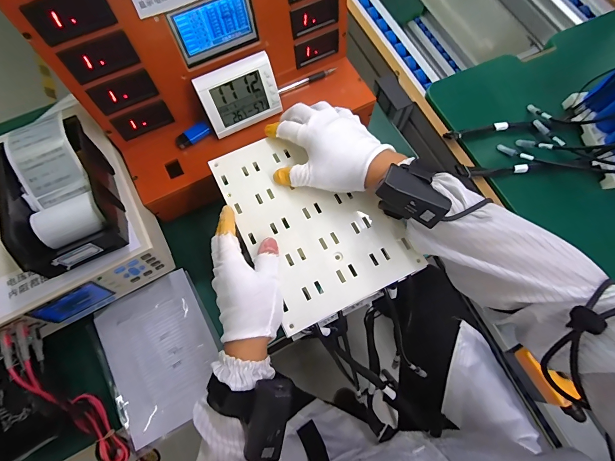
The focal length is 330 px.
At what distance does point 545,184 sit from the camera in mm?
552

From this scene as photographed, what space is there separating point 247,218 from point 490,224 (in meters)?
0.256

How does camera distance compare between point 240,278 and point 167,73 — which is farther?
point 167,73

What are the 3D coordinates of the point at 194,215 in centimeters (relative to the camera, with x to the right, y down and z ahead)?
(-19.7, -2.7, 58.1)

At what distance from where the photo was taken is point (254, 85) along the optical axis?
0.486 m

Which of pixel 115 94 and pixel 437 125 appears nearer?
pixel 115 94

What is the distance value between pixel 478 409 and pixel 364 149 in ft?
1.463

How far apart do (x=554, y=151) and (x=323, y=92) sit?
0.394 metres

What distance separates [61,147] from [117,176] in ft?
0.252

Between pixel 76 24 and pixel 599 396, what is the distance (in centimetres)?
61.2

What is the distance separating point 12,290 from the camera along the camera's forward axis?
40.2 centimetres

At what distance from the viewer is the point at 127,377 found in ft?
1.592

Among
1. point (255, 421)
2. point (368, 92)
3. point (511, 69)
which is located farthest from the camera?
point (511, 69)

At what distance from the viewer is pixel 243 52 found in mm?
484

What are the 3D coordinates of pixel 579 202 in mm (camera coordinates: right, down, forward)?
(477, -48, 585)

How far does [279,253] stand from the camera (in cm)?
37.7

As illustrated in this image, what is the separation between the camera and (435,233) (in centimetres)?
34.7

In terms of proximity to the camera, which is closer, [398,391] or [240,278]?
[240,278]

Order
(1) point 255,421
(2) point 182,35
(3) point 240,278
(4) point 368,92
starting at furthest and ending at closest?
1. (4) point 368,92
2. (2) point 182,35
3. (3) point 240,278
4. (1) point 255,421

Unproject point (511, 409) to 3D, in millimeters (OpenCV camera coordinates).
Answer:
(316, 278, 516)

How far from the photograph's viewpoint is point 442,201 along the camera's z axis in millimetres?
313

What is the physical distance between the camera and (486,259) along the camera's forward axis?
32.3 centimetres

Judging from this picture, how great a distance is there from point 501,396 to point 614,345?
337mm
